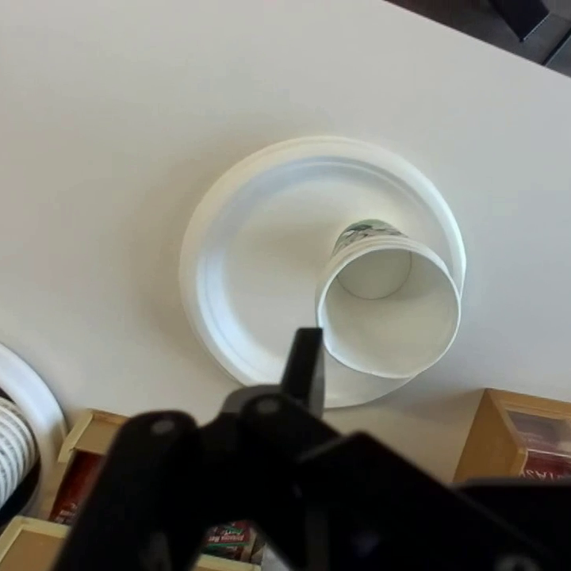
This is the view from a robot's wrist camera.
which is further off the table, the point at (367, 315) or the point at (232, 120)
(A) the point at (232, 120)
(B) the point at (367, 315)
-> B
